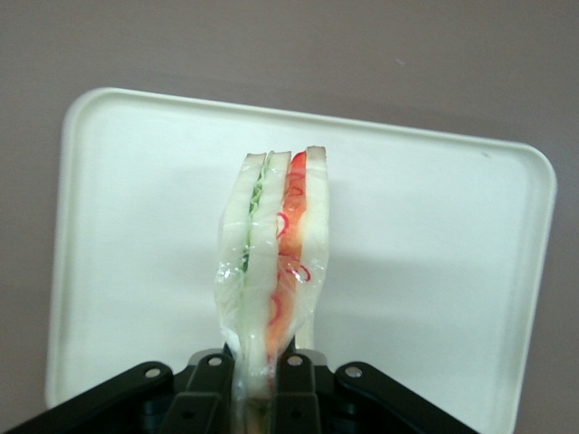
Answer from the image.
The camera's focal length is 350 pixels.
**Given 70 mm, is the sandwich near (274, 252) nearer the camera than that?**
no

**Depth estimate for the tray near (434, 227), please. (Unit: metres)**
0.283 m or so.

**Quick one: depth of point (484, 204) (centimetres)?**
I'd estimate 28.4 cm.

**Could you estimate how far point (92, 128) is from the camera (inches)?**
10.3 in.

